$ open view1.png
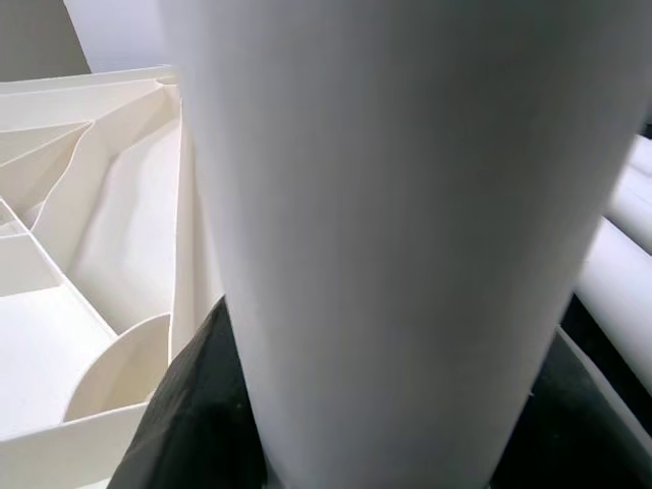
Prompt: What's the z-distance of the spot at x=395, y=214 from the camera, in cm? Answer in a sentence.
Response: The range from the camera to the spot at x=395, y=214 is 4.8 cm.

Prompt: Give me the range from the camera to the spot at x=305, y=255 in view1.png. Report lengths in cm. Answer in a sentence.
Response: Seen from the camera, the spot at x=305, y=255 in view1.png lies at a depth of 5.2 cm.

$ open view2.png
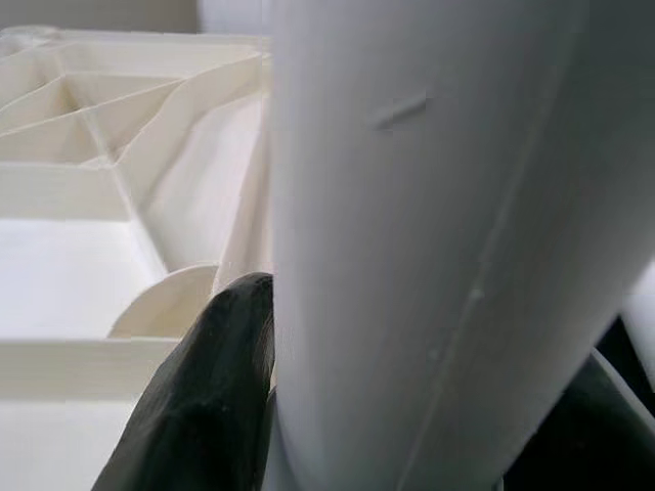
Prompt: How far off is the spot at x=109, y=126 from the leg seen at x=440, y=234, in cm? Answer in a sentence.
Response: Measured in 3D, the distance from the leg seen at x=440, y=234 to the spot at x=109, y=126 is 29.7 cm.

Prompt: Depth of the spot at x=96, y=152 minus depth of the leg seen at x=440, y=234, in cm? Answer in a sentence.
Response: The difference in camera distance, the spot at x=96, y=152 minus the leg seen at x=440, y=234, is 22.7 cm.

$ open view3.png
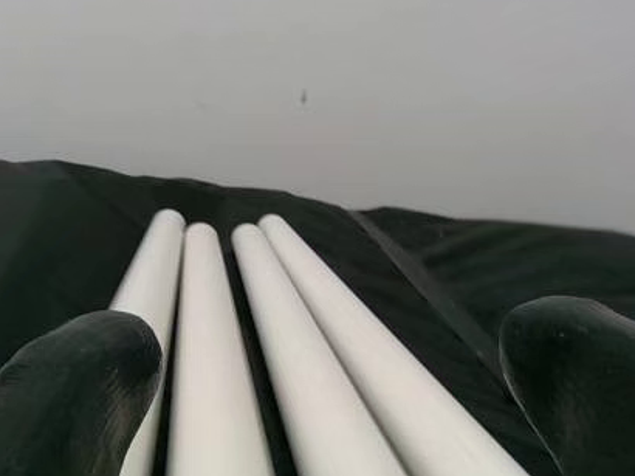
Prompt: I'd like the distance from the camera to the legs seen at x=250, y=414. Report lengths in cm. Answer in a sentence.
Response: The distance between the lens and the legs seen at x=250, y=414 is 24.0 cm.

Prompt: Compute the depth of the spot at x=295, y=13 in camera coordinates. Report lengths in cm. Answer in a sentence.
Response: The spot at x=295, y=13 has a depth from the camera of 60.6 cm.

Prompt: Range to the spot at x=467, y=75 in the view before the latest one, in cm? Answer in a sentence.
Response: The spot at x=467, y=75 in the view before the latest one lies at roughly 3.9 cm from the camera.

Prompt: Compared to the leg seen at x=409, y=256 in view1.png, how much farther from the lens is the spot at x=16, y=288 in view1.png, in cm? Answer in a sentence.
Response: Taking the leg seen at x=409, y=256 in view1.png as the reference, the spot at x=16, y=288 in view1.png is farther away by 14.3 cm.

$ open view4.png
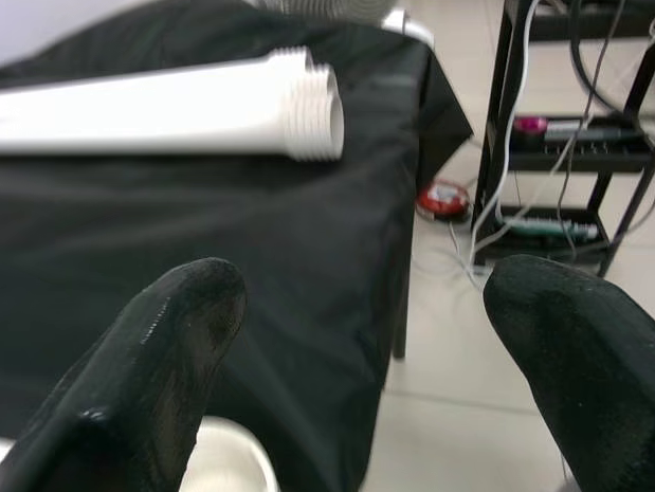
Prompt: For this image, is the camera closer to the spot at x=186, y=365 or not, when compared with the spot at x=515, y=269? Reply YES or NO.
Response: YES

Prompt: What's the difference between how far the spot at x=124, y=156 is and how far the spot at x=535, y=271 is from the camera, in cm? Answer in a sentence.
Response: Behind the spot at x=535, y=271, at a greater camera distance, sits the spot at x=124, y=156, by 26.9 cm.

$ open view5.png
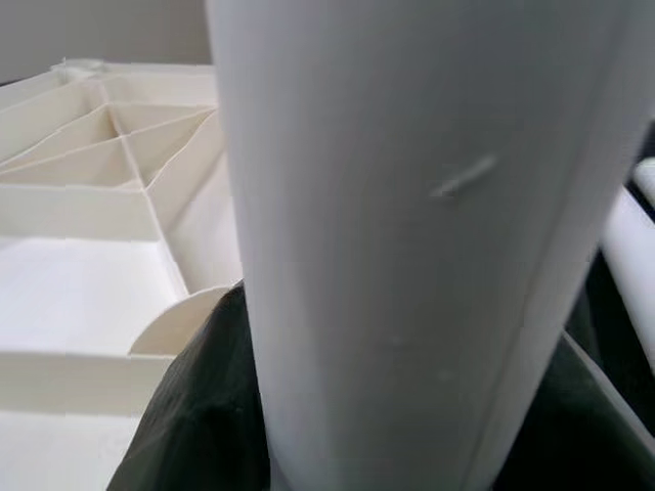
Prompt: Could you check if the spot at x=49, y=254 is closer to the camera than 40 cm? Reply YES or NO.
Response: YES

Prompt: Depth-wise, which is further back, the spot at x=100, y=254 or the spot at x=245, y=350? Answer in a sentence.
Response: Comparing how far the spot at x=100, y=254 and the spot at x=245, y=350 are from the camera, the farther is the spot at x=100, y=254.

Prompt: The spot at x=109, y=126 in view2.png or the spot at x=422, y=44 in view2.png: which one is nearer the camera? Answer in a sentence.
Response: Weighing the spot at x=109, y=126 in view2.png against the spot at x=422, y=44 in view2.png for camera distance, the nearer is the spot at x=422, y=44 in view2.png.

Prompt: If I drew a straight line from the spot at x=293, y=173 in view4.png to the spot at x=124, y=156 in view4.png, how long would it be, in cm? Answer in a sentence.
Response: The direct distance between the spot at x=293, y=173 in view4.png and the spot at x=124, y=156 in view4.png works out to 15.2 cm.

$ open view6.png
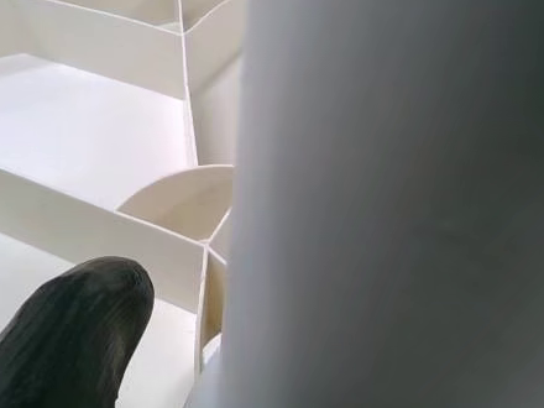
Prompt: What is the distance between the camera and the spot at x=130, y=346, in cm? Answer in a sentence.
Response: The spot at x=130, y=346 appears at a camera distance of 8.0 cm.

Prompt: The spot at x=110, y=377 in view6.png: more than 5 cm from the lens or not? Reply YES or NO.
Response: YES

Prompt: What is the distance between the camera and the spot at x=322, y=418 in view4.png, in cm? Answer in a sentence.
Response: By my estimate, the spot at x=322, y=418 in view4.png is 17.2 cm from the camera.

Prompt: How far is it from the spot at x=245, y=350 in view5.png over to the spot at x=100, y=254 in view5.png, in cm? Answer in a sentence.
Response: The actual distance between the spot at x=245, y=350 in view5.png and the spot at x=100, y=254 in view5.png is close to 18.6 cm.

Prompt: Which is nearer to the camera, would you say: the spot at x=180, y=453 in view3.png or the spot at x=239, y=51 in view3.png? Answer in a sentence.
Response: In the depth comparison of the spot at x=180, y=453 in view3.png and the spot at x=239, y=51 in view3.png, the closer one is the spot at x=180, y=453 in view3.png.

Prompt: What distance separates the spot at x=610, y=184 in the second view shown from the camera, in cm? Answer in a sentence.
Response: The distance between the lens and the spot at x=610, y=184 in the second view shown is 4.4 cm.

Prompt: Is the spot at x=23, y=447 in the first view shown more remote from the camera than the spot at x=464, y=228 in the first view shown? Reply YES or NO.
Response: YES

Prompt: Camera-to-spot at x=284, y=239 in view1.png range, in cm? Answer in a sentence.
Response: The spot at x=284, y=239 in view1.png is at a depth of 5.2 cm.

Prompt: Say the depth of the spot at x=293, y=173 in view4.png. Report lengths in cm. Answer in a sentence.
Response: The scene depth at the spot at x=293, y=173 in view4.png is 31.1 cm.

